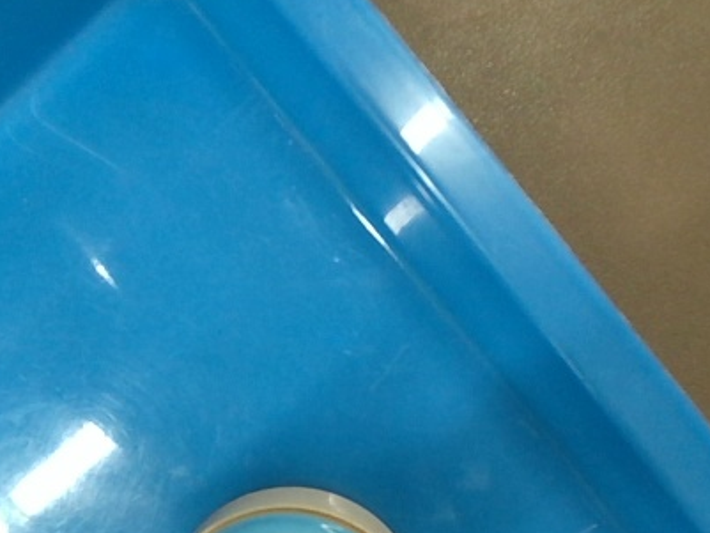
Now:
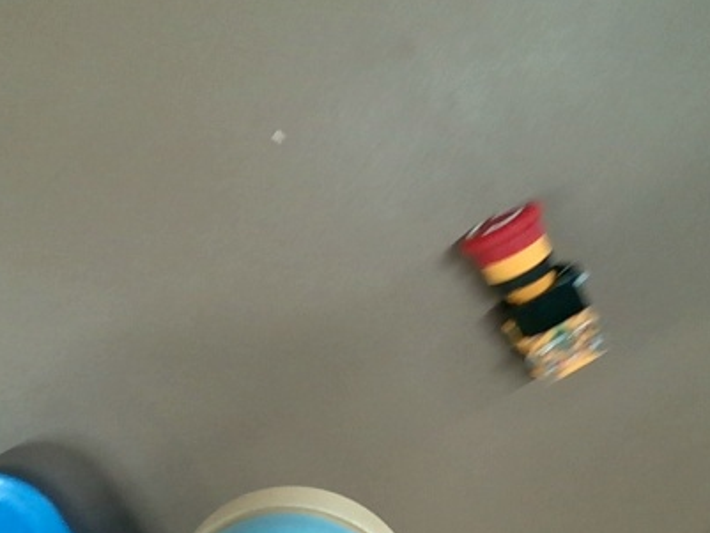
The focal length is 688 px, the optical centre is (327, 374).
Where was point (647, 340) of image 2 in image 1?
out of view
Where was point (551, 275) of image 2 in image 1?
out of view
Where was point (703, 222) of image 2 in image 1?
out of view
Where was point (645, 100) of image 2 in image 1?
out of view
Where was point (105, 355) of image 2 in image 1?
out of view
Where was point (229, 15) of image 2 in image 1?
out of view
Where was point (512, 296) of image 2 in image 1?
out of view
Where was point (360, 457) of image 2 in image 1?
out of view
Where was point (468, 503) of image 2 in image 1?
out of view
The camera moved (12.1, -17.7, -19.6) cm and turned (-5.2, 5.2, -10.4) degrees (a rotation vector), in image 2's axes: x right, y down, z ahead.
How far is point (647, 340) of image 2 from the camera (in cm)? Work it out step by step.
Match in image 1: out of view, so can't triangulate
Estimated depth ~ 33.9 cm
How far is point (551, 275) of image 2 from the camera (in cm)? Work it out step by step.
Match in image 1: out of view, so can't triangulate
Estimated depth ~ 30.8 cm
